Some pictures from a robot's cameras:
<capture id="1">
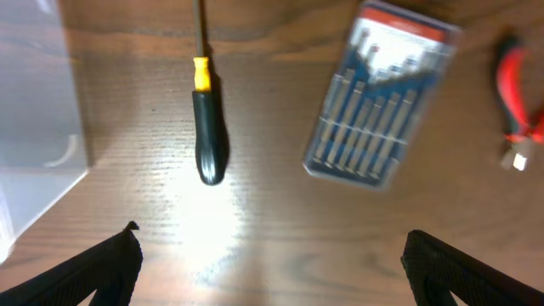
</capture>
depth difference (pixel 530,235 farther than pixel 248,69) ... 2 inches.
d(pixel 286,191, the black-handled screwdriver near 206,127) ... 4 inches.
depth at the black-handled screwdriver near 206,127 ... 8 inches.
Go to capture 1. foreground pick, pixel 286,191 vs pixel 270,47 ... Pixel 270,47.
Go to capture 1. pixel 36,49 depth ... 8 inches.
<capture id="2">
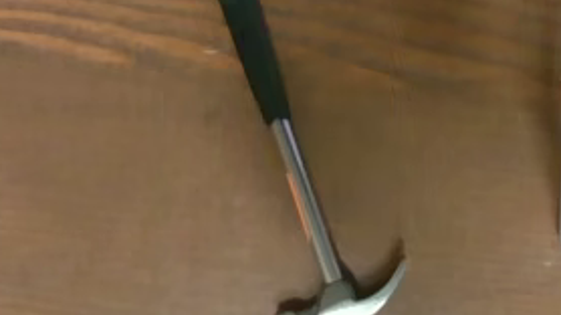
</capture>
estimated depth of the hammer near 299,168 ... 12 inches.
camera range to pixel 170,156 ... 13 inches.
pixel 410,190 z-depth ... 12 inches.
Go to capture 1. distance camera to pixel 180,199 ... 10 inches.
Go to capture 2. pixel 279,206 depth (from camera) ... 12 inches.
